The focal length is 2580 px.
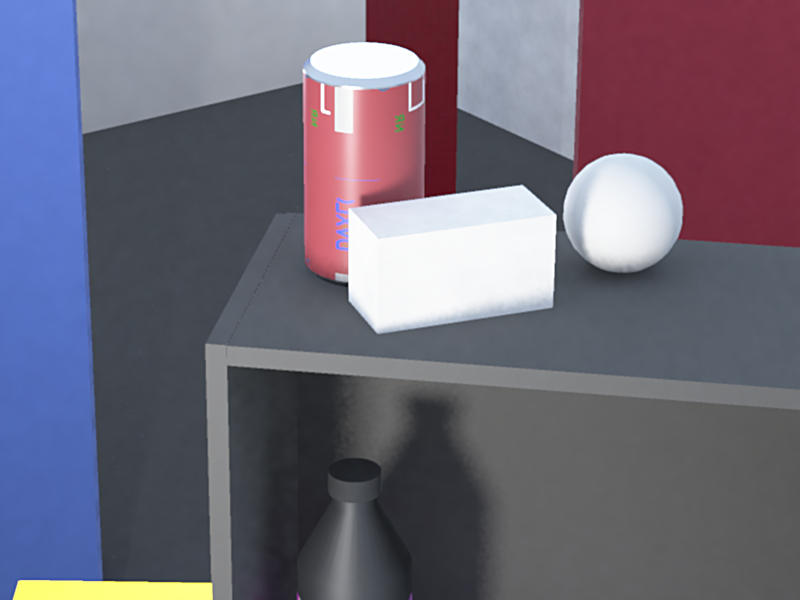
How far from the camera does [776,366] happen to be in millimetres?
1329

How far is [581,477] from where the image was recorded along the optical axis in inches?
61.04

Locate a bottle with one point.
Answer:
(354, 542)

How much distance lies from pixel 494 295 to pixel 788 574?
1.002 ft

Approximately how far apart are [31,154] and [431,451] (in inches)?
74.96

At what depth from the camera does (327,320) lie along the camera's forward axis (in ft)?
4.517

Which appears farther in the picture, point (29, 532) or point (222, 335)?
point (29, 532)

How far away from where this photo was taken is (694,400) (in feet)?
4.318

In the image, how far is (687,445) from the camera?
1.530 m

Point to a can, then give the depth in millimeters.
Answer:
(358, 143), 1377 millimeters

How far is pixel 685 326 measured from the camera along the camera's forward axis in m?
1.373

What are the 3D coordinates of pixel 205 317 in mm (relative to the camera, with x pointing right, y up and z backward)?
(-368, -33, -4874)

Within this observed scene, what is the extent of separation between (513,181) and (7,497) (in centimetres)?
216.3

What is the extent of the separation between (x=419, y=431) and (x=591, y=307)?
200mm

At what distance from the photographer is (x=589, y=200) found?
4.612 ft

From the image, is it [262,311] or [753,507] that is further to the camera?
[753,507]

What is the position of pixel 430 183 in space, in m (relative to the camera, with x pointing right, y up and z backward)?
(0.054, 0.207, -4.569)

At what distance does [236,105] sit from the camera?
19.522 feet

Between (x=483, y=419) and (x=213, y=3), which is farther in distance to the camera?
(x=213, y=3)
